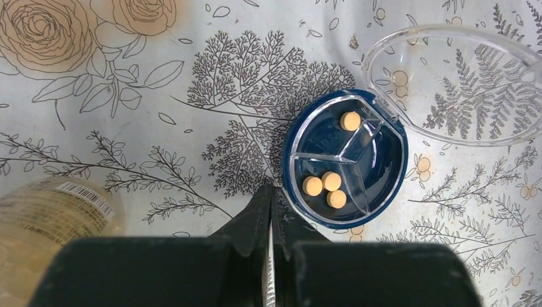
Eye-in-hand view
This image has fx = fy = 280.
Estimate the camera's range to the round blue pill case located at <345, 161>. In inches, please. Maybe 6.0 in.
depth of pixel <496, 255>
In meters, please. 0.216 m, roughly.
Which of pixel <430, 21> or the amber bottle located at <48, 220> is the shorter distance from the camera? The amber bottle located at <48, 220> sits closer.
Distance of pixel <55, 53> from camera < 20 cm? Yes.
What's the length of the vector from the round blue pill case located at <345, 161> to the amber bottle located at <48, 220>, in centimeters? approx 12.8 cm
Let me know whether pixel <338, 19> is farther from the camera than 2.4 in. Yes.
